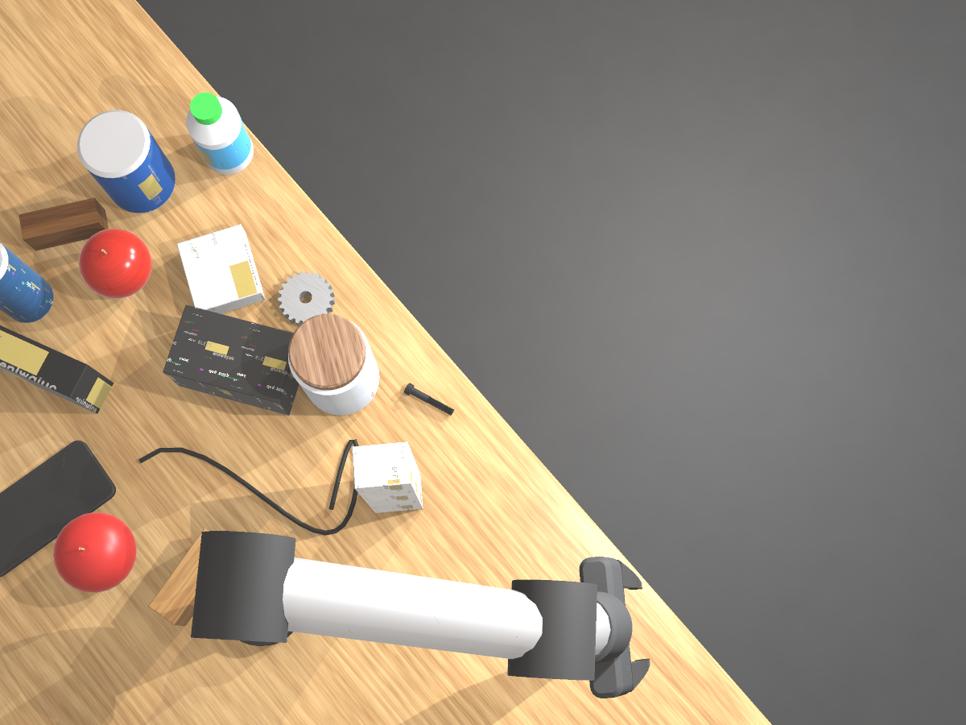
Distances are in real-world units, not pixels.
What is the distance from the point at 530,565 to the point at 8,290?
1.933ft

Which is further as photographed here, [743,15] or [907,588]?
[743,15]

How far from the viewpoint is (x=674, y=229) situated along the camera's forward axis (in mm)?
2088

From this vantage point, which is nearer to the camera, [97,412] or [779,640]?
[97,412]

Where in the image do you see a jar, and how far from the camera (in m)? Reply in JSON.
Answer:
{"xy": [333, 364], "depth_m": 1.150}

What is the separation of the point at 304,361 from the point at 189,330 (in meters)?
0.15

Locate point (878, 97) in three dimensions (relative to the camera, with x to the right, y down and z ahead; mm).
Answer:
(700, -468, 2142)

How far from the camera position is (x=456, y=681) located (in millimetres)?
1207

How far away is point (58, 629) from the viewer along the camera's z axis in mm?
1221

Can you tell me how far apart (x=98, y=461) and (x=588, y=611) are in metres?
0.66

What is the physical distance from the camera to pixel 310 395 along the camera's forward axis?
47.02 inches

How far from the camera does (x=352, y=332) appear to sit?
115.7cm

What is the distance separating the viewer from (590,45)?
2.17m

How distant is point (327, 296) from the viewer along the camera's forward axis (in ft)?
4.21

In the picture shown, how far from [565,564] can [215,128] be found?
57.2 centimetres

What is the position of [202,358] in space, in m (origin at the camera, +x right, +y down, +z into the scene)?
(-0.282, -0.004, 1.215)

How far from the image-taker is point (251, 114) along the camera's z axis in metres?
2.14

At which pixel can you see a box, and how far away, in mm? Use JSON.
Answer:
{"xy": [220, 271], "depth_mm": 1278}

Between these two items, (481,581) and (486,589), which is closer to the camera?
(486,589)
